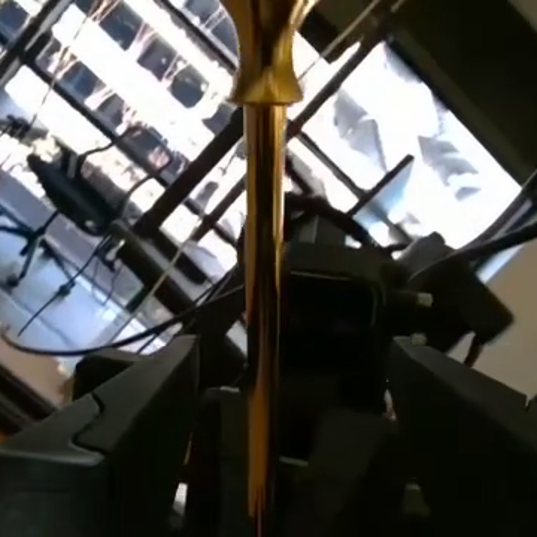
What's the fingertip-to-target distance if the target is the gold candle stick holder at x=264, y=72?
About 6.3 centimetres from the gold candle stick holder.
